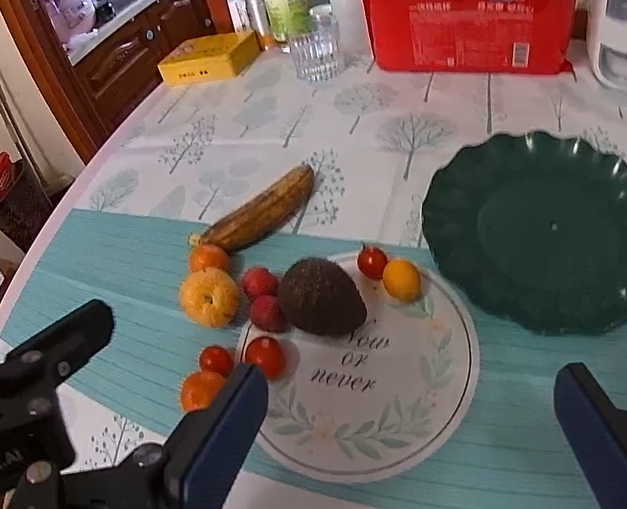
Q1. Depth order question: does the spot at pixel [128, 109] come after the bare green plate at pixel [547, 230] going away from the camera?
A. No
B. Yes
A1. B. Yes

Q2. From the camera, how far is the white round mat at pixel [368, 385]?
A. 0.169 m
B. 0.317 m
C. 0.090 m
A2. B. 0.317 m

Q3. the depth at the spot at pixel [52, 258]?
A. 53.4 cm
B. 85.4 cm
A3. A. 53.4 cm

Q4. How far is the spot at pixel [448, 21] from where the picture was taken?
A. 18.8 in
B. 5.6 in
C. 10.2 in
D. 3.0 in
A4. A. 18.8 in

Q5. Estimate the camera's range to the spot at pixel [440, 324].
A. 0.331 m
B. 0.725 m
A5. A. 0.331 m

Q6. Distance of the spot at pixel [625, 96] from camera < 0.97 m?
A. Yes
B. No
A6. A. Yes

